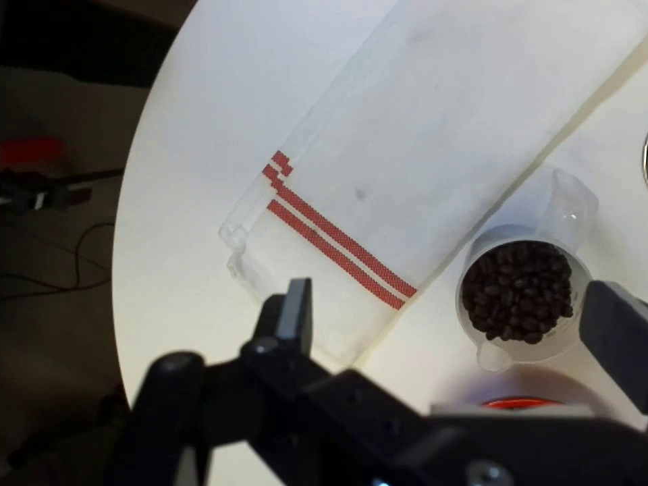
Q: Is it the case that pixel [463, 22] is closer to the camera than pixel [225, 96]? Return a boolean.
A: True
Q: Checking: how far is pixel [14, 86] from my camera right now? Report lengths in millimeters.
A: 1371 millimetres
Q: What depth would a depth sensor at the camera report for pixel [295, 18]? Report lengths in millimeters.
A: 388 millimetres
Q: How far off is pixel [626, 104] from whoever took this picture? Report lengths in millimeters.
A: 336 millimetres
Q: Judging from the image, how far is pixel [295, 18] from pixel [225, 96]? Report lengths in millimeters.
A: 85 millimetres
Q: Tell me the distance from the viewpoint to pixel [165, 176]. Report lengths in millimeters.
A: 452 millimetres
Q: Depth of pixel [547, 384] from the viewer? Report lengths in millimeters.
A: 398 millimetres
